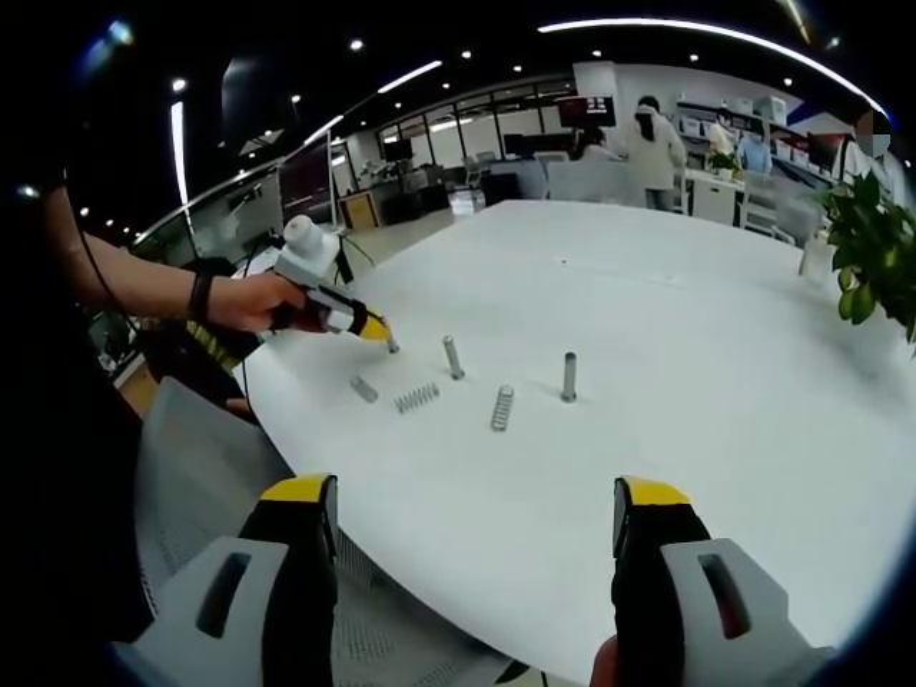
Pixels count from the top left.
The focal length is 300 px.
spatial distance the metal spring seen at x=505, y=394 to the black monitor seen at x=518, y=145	220.5 in
